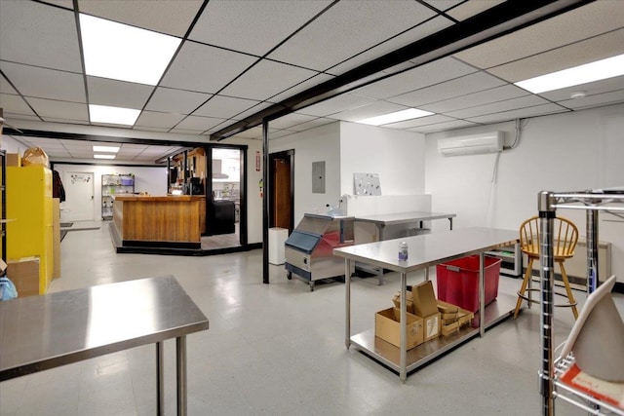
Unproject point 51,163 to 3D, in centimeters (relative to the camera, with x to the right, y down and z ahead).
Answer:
(-1018, -175, 1269)

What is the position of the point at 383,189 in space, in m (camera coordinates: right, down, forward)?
(1.33, -0.34, 6.01)

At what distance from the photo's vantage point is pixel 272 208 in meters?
7.58

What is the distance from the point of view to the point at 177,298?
1.65 metres

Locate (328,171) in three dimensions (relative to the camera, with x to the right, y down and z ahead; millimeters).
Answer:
(280, -628, 5664)

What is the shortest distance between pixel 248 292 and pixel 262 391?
2.21 m

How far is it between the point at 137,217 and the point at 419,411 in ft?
22.6

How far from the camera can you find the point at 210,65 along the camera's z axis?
3.06 m

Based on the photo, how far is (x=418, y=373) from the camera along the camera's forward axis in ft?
8.25

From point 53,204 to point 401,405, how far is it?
5.63 meters

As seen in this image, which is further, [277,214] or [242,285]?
[277,214]

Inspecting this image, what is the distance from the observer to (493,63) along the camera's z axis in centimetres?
298

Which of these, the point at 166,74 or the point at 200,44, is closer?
the point at 200,44

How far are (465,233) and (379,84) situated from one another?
1.97 metres

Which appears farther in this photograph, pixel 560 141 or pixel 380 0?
pixel 560 141

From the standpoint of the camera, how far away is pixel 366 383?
240 cm

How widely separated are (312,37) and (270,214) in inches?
208

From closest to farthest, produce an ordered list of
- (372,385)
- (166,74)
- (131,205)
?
(372,385)
(166,74)
(131,205)

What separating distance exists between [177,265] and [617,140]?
280 inches

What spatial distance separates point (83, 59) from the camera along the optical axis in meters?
2.89

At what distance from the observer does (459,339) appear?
2.88 metres

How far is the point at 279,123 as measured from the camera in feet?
18.2

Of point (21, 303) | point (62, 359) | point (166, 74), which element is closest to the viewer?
point (62, 359)
